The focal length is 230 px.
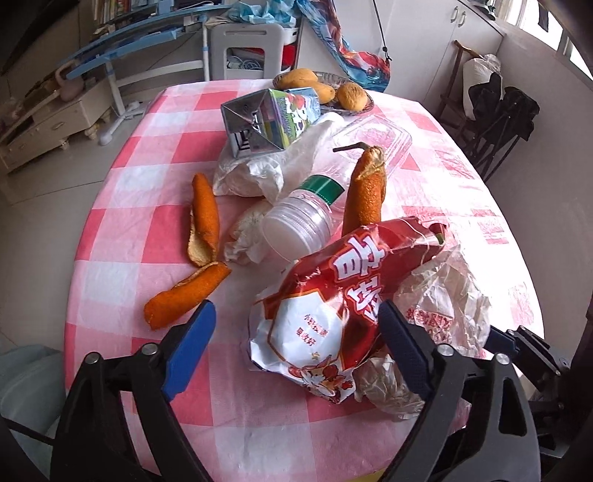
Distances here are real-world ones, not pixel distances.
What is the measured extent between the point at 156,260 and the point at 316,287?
4.84 inches

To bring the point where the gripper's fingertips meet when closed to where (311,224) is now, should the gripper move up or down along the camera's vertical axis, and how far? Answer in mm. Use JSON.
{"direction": "up", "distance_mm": 44}

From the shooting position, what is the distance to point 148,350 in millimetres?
63

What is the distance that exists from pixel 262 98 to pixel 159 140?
0.16 meters

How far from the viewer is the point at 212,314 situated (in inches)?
4.07

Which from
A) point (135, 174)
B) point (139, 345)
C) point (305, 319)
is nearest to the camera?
point (305, 319)

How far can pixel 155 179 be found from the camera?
0.18m

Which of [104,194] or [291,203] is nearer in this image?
[291,203]

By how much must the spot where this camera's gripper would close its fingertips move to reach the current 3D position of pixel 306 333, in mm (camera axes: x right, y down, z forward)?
(5, 3, -42)

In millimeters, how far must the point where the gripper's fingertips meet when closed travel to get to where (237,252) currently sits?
49

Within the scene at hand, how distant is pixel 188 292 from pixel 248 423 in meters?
0.09

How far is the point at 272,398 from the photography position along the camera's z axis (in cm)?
11.1

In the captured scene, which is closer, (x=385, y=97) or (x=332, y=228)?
(x=332, y=228)

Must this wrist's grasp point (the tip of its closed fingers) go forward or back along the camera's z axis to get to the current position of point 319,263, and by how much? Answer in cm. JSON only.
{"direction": "back", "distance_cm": 3.4}

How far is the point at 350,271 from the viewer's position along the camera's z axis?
0.10m

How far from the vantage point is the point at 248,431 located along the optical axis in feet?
0.32

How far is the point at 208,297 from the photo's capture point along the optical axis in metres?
0.14

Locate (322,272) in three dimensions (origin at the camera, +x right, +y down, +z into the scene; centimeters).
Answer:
(1.2, 1.3, 9.5)

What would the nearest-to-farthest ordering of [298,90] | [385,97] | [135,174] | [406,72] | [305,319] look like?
[305,319], [135,174], [298,90], [385,97], [406,72]

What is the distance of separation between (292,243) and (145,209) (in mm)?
135

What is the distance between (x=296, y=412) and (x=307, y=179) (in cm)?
14.6

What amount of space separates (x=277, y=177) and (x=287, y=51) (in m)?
1.07

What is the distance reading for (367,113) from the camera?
296 millimetres

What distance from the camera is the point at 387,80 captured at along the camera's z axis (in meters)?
0.91

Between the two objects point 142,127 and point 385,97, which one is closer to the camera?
point 142,127

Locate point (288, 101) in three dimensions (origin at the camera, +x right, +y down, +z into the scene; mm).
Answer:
(-5, -94, 133)

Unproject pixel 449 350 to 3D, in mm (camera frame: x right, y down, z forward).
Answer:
(58, 41, 64)
